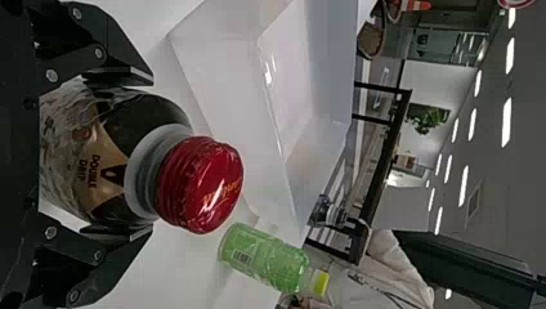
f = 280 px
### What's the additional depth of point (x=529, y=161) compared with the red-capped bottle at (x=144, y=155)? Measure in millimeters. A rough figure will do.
4040

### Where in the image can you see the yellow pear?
Not in view.

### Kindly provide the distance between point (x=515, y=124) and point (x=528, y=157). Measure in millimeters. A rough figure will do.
1142

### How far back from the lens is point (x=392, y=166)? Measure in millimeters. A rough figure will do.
1814

